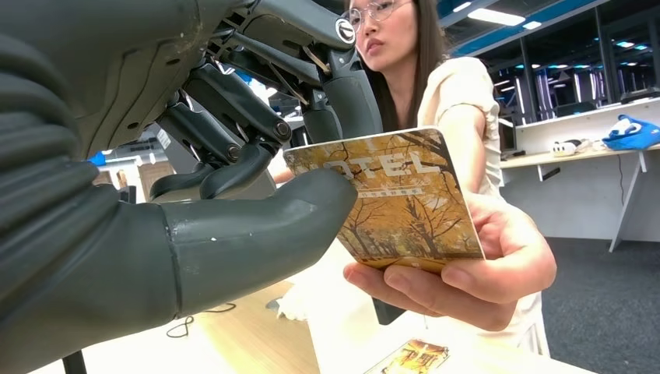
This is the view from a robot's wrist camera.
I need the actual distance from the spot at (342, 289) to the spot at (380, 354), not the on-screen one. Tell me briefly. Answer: Measured point to point, the spot at (342, 289) and the spot at (380, 354) are 11.6 centimetres apart.
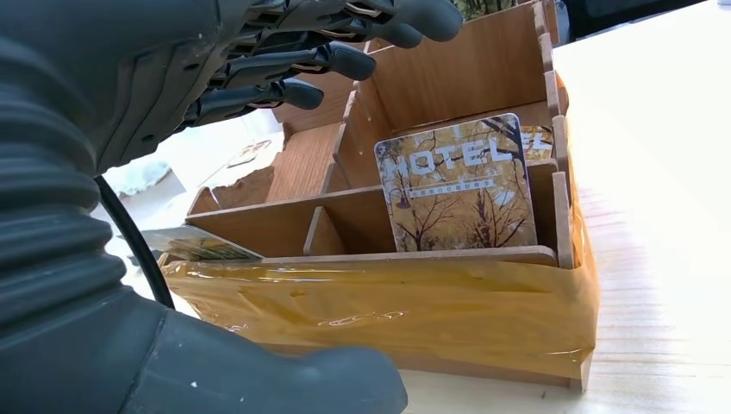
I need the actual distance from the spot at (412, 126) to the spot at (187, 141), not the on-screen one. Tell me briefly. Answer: Measured point to point, the spot at (412, 126) and the spot at (187, 141) are 48.1 centimetres apart.
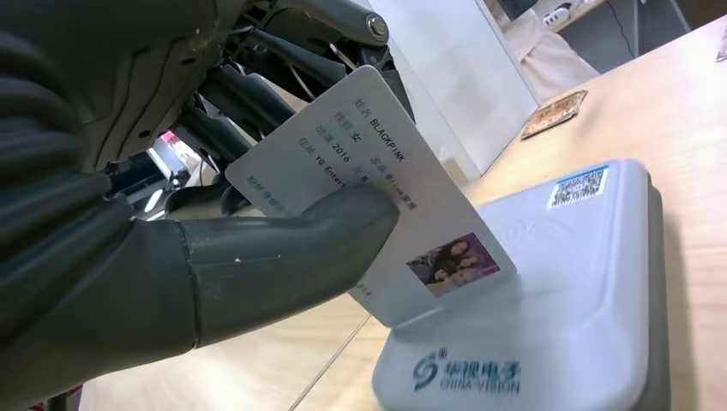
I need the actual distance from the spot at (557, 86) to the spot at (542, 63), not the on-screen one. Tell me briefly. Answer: Measured point to point, the spot at (557, 86) and the spot at (542, 63) are 6.2 centimetres apart.
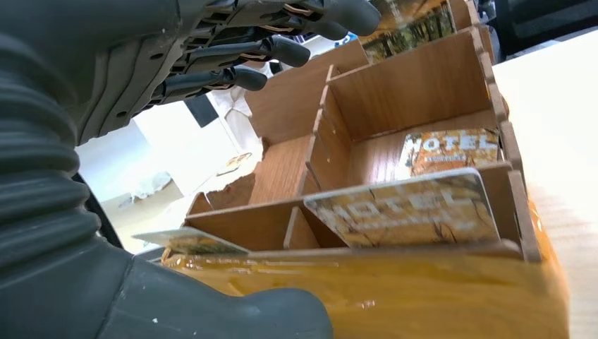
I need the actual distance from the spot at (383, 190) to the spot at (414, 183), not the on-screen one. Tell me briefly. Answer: Measured point to point, the spot at (383, 190) and the spot at (414, 183) are 0.9 centimetres apart.
